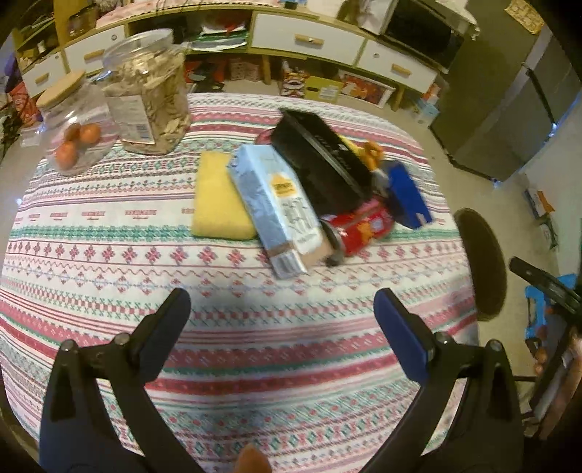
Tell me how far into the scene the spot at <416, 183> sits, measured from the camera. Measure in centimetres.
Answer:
About 30.5cm.
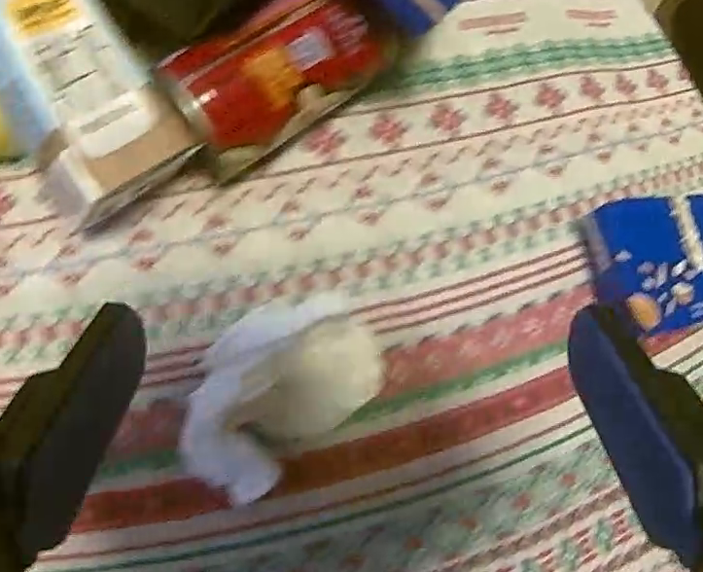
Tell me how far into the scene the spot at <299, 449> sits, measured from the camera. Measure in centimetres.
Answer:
About 19.9cm.
